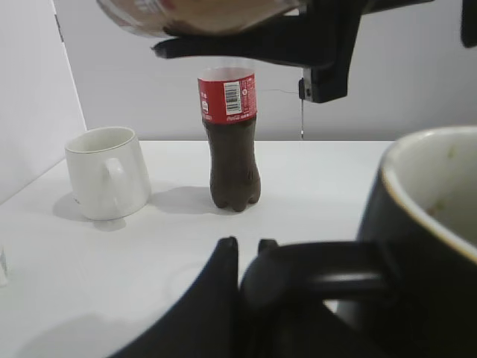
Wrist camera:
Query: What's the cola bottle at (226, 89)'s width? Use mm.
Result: 50 millimeters
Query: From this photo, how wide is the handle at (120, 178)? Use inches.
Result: 0.9 inches
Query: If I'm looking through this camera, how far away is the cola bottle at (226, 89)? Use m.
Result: 0.371 meters
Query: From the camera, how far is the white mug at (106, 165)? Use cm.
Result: 40.2 centimeters
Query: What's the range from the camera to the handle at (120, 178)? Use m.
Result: 0.410 meters
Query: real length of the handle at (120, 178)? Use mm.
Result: 59 millimeters
